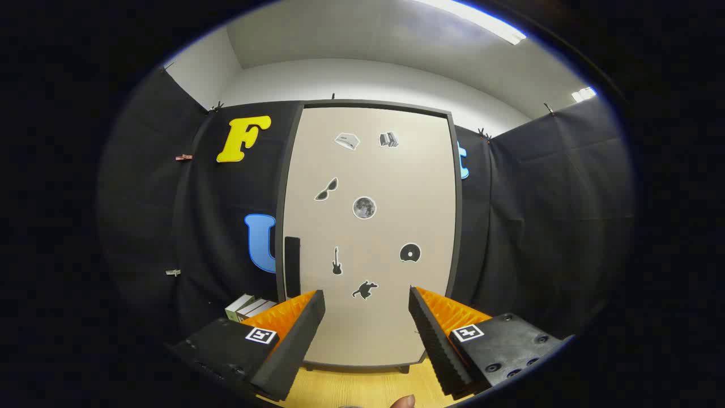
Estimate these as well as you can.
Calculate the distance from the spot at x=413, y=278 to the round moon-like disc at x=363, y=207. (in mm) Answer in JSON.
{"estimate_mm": 175}
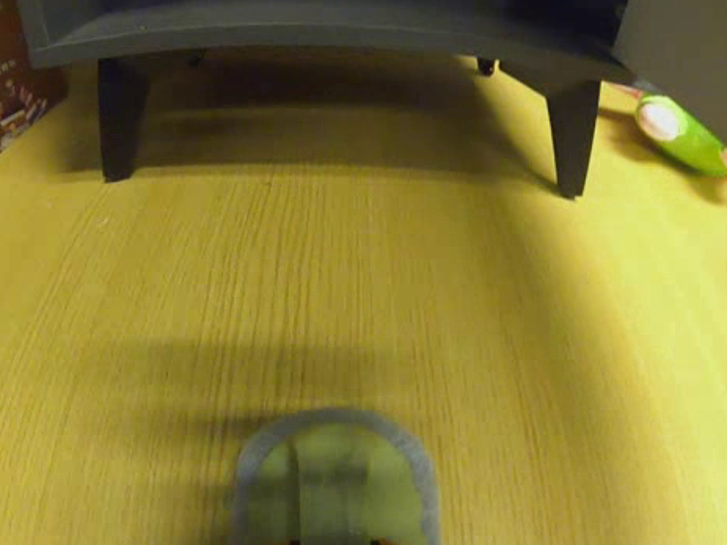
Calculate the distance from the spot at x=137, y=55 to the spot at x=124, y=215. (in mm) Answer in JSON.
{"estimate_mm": 126}
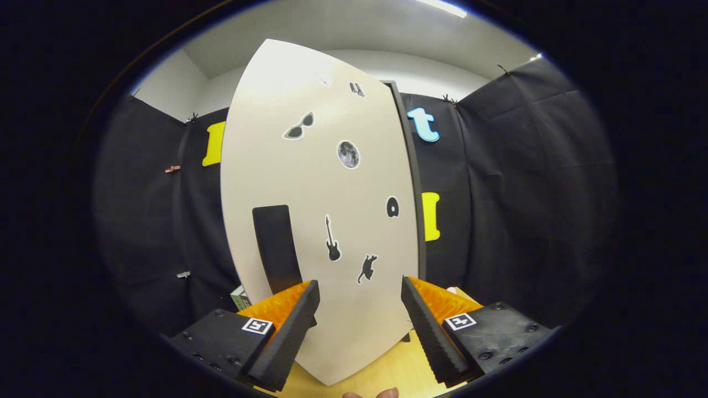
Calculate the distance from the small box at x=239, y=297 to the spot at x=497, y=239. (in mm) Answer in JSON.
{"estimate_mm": 1359}
